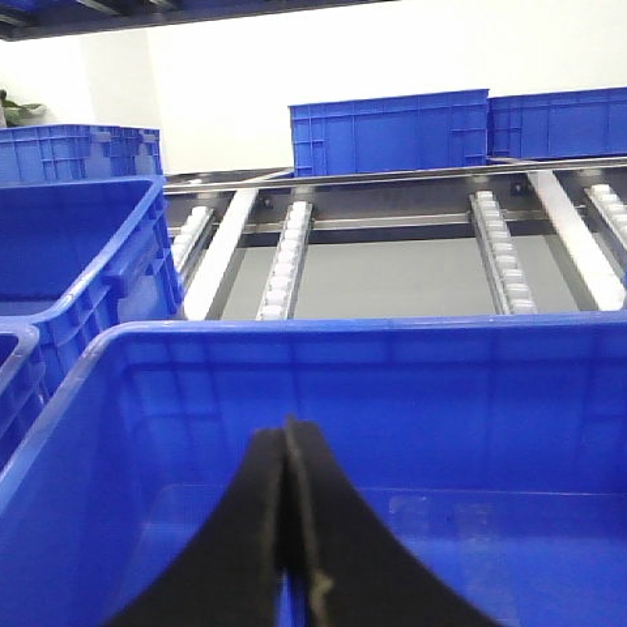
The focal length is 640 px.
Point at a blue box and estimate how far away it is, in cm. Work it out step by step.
Position in the image: (423, 131)
Opposite edges: (293, 142), (487, 126)
Span in pixels = sqrt((487 - 293)^2 + (142 - 126)^2) = 195 px
Physical span ≈ 40.4 cm
Distance = focal length * physical span / span in pixels = 640 * 40.4 / 195 = 132.6 cm
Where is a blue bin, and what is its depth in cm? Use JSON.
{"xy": [519, 447], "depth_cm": 47.4}
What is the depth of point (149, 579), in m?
0.469
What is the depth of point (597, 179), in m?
1.003
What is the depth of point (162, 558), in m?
0.485
